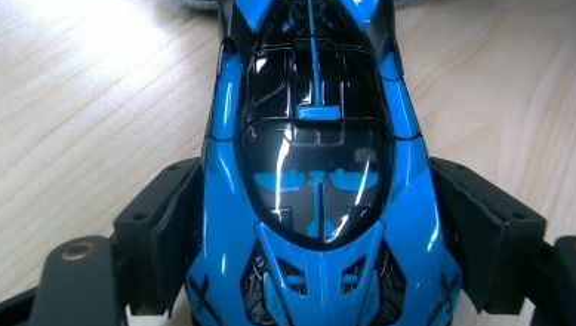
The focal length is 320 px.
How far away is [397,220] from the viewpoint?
0.073 meters

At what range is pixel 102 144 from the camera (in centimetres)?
12.0

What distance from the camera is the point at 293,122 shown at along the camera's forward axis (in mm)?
78

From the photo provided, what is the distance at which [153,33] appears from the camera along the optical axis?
150 mm

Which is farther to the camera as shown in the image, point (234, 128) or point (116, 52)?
point (116, 52)

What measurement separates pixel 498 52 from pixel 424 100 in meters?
0.051

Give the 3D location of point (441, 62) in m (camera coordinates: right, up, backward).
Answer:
(0.070, 0.045, -0.146)

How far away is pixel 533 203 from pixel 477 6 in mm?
110

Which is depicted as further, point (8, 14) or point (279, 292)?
point (8, 14)

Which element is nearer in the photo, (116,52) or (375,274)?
(375,274)

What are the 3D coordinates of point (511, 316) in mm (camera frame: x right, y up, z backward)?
(57, -39, -83)

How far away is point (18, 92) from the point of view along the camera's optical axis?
13.1cm

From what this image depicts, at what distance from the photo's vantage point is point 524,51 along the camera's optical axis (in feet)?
0.496

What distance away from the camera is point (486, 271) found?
0.223ft

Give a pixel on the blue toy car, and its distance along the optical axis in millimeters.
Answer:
(316,174), 75 millimeters

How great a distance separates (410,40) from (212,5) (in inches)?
3.80

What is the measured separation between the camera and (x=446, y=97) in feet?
0.447
